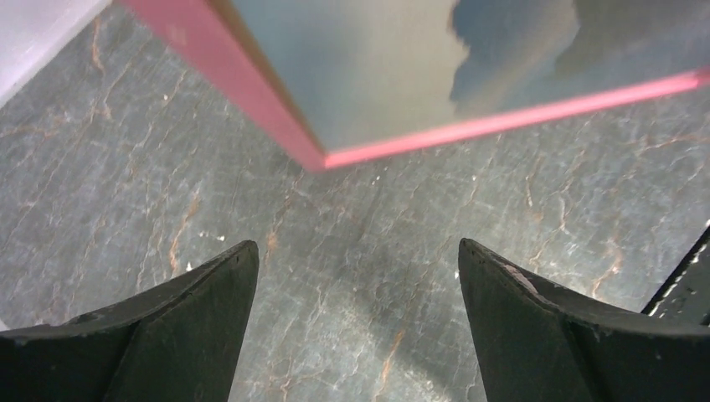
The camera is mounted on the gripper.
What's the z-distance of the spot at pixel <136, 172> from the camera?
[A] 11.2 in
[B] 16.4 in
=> [B] 16.4 in
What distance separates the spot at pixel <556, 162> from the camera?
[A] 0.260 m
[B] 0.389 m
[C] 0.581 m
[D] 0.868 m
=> [B] 0.389 m
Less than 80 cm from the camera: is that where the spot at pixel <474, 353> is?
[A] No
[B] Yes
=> [B] Yes
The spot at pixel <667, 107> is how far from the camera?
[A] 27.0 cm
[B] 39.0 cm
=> [B] 39.0 cm
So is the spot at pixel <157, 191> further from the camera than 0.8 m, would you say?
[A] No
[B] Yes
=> [A] No
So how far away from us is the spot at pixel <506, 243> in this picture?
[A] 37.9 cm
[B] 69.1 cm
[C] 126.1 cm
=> [A] 37.9 cm
